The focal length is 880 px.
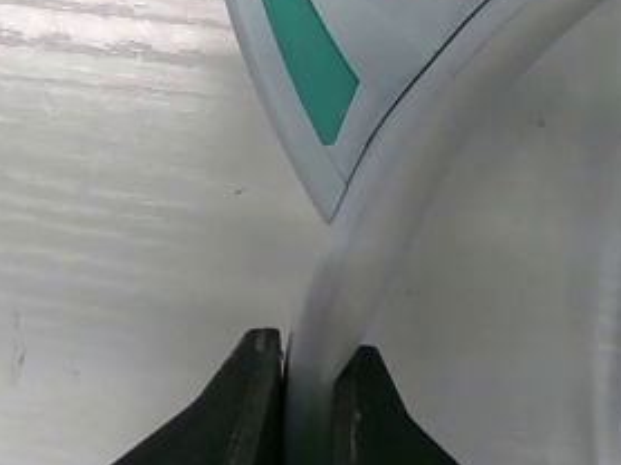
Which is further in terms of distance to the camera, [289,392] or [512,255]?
[512,255]

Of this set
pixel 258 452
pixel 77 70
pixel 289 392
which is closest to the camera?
pixel 258 452

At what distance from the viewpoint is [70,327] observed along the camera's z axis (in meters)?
0.175

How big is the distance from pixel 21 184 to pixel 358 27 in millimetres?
81

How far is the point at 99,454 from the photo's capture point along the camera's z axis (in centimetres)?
17.9

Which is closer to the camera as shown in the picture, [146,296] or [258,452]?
[258,452]

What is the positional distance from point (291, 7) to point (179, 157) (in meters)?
0.056

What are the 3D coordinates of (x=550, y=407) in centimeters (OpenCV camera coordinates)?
(5.0, 3.7, 18.0)

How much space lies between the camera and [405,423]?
10.6 centimetres

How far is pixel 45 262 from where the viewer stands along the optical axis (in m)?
0.172

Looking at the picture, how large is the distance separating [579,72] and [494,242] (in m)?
0.037

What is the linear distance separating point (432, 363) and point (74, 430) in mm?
74

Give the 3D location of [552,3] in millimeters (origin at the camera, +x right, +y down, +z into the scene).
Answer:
(33, -32, 120)

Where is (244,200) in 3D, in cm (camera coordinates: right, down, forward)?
(-1.3, -0.6, 17.2)

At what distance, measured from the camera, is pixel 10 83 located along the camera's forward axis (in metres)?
0.167

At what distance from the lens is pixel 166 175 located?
0.559 feet

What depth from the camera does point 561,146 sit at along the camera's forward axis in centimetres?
17.2

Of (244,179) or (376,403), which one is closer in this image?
(376,403)

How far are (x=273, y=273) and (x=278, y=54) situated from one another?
0.061 metres

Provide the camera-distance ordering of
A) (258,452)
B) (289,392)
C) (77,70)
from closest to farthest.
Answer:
(258,452)
(289,392)
(77,70)

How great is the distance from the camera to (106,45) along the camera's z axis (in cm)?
16.6

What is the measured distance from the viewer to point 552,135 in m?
0.171

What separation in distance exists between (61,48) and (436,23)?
7.8cm
